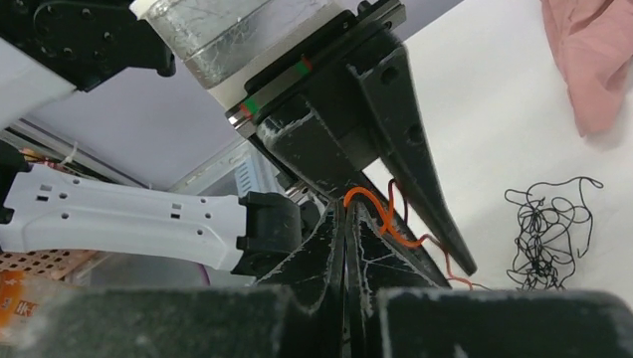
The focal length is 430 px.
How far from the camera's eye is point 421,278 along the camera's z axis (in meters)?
0.081

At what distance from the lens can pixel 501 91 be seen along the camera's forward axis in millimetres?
523

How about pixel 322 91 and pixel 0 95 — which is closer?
pixel 322 91

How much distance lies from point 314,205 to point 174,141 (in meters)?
0.302

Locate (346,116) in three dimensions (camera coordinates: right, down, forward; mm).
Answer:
(13, -25, 174)

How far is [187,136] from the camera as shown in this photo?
74.8 cm

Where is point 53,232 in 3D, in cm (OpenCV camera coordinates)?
(-21.5, 4.3, 37.1)

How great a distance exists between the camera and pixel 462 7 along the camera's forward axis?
0.626m

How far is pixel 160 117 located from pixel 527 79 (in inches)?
21.57

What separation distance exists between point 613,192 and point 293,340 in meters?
0.465

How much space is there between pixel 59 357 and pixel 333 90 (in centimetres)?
14.0

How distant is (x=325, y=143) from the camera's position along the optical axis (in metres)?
0.162

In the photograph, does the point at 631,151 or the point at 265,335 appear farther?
the point at 631,151

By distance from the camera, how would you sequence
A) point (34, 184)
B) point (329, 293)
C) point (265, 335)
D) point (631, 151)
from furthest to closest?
point (631, 151)
point (34, 184)
point (329, 293)
point (265, 335)

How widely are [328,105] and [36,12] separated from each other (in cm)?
14.2

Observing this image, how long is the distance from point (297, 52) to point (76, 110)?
619 mm

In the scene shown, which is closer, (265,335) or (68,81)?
(265,335)

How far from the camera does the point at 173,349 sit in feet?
0.108

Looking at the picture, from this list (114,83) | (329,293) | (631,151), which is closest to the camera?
(329,293)

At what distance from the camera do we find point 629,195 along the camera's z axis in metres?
0.391

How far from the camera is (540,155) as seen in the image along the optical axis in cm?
45.8

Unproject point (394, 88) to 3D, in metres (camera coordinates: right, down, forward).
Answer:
(0.030, -0.035, 0.161)

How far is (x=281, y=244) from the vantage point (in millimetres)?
437
